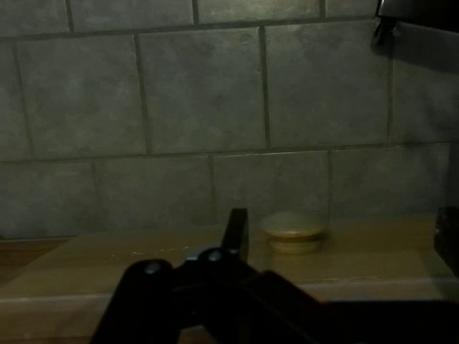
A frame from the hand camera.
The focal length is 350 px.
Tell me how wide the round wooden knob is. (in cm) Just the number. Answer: 4
